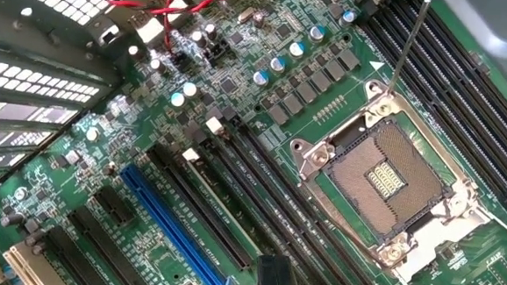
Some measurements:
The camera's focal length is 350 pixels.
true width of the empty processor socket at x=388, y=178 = 49 mm
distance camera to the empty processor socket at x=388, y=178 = 203 mm
